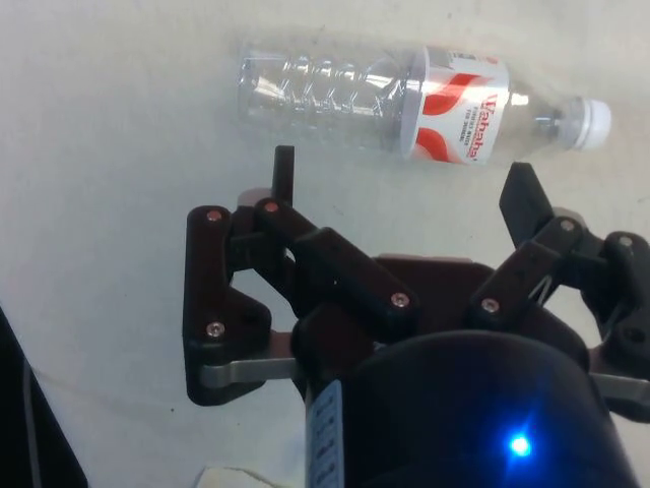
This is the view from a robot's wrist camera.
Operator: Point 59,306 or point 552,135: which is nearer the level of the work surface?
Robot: point 59,306
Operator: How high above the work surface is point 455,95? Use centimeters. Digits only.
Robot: 5.7
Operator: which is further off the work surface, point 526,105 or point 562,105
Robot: point 526,105
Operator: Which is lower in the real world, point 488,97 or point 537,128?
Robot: point 537,128
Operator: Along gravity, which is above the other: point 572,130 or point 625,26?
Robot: point 572,130
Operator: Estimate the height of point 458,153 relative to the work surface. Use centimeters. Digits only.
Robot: 5.9
